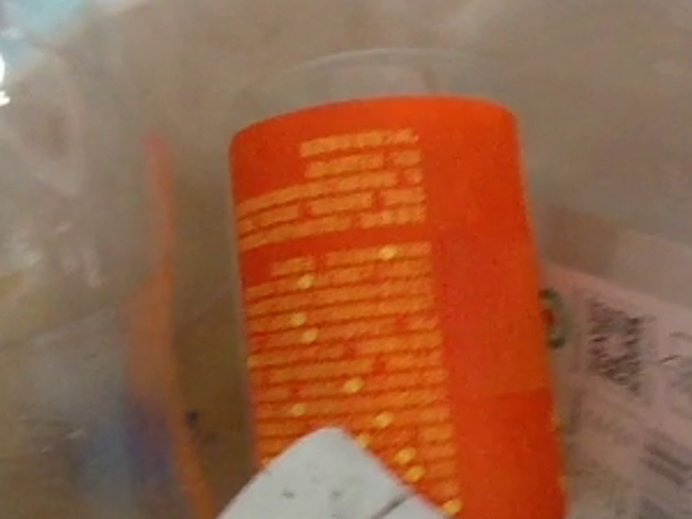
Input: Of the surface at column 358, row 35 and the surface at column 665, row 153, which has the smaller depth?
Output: The surface at column 358, row 35
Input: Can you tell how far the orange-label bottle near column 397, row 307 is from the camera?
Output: 14.4 cm
